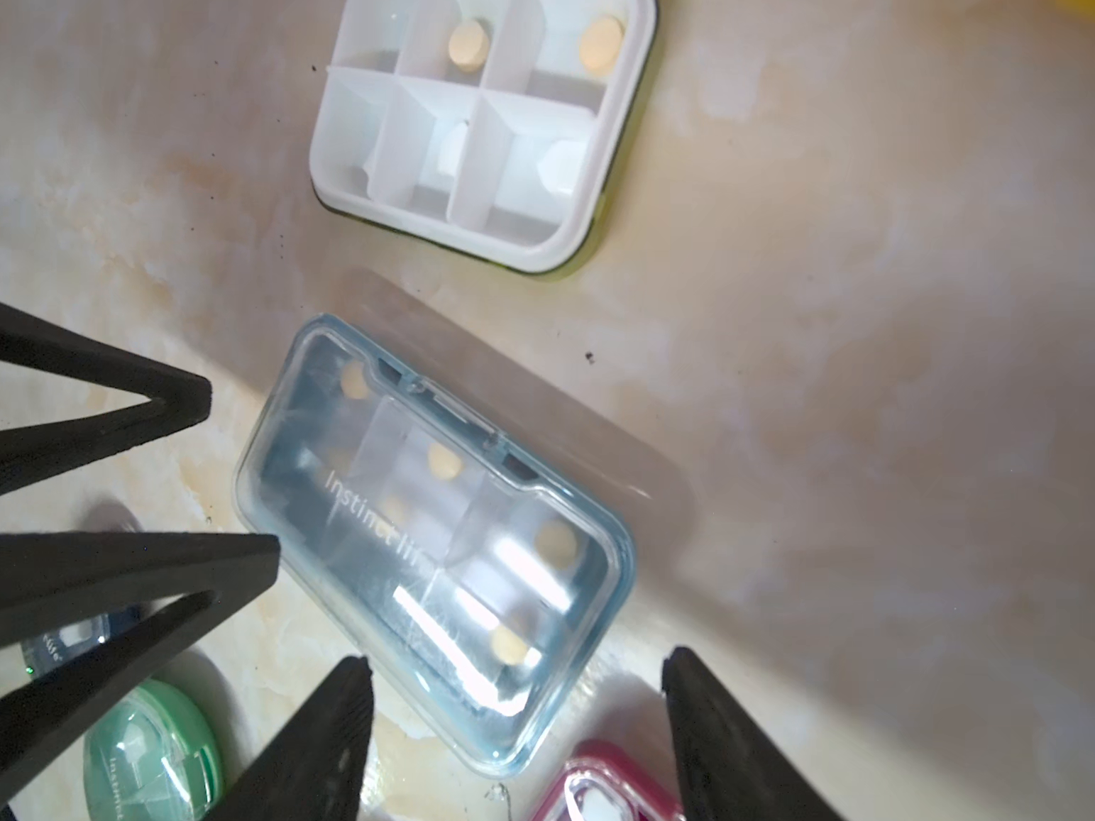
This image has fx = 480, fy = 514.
(1) Can you tell how far the maroon pillbox @ (596,804) is from the camera? Use cm. Leave out the unit.
Solution: 11.1
(2) From the image, estimate how long the blue pillbox @ (435,545) really is. Use cm. Leave out the unit.
Solution: 12.8
(3) Please report the distance between the lens and the blue pillbox @ (435,545). Use cm. Leave out the unit.
Solution: 14.8
